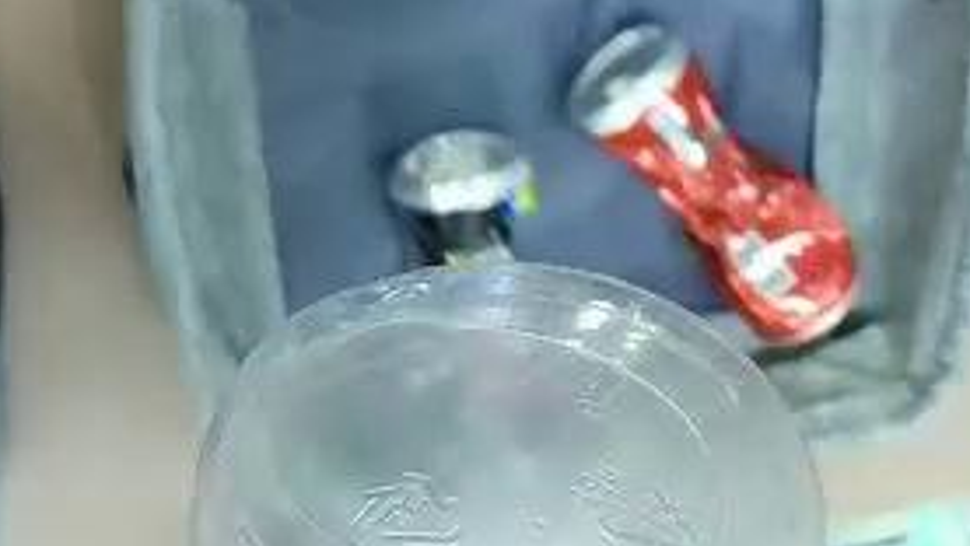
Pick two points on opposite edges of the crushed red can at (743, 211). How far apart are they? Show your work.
Real size ~ 13.5 cm
Opposite edges: (601, 45), (838, 321)
Size in the image = sqrt((838 - 601)**2 + (321 - 45)**2) = 364 px
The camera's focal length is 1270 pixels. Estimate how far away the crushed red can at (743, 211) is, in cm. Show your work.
Depth = focal length * real size / size in the image = 1270 * 13.5 / 364 = 47.1 cm
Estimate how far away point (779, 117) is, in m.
0.468
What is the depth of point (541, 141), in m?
0.454
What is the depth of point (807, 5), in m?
0.448
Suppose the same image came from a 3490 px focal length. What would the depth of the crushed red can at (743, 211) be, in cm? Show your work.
Depth = focal length * real size / size in the image = 3490 * 13.5 / 364 = 129.4 cm
